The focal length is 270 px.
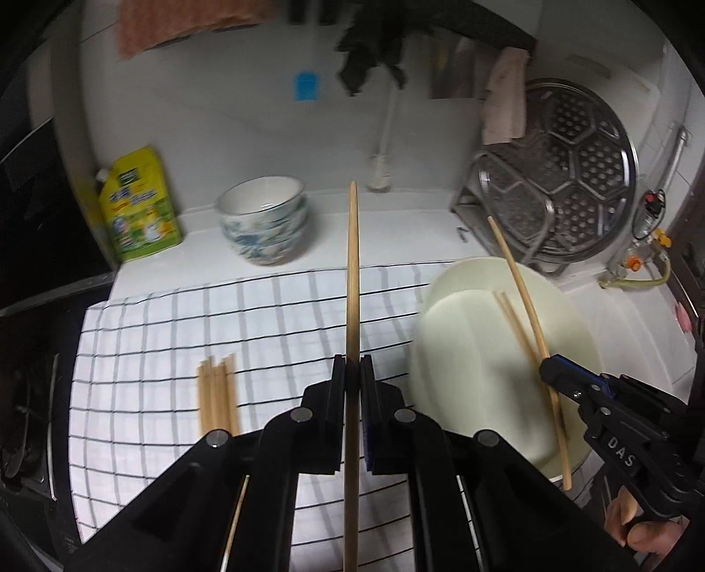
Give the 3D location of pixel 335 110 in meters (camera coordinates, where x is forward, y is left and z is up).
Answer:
(0.337, 0.025, 0.277)

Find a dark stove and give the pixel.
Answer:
[26,352]

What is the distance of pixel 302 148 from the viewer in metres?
0.374

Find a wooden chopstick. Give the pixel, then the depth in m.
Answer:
(352, 281), 0.144 m

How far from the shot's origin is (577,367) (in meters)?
0.133

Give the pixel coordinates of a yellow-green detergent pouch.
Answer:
(136, 206)

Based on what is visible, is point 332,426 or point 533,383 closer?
point 332,426

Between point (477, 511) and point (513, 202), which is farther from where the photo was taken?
point (513, 202)

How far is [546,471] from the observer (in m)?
0.190

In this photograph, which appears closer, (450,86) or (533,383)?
(533,383)

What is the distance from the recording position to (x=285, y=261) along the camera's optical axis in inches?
15.32

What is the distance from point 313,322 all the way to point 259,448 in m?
0.269

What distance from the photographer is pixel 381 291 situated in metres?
0.362

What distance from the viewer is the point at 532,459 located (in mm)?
215

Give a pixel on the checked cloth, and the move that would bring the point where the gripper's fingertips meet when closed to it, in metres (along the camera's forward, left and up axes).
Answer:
(176, 334), offset (0.154, 0.220, -0.014)

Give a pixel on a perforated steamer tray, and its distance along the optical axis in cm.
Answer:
[568, 175], 27.9 cm

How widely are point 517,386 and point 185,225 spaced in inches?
21.97

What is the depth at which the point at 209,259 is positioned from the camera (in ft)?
1.236

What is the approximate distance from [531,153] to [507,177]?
2.72 inches

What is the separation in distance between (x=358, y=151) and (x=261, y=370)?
1.191 feet

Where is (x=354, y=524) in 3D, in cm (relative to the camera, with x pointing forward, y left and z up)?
(9.4, -0.1, -10.9)

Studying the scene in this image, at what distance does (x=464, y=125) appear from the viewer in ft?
1.305
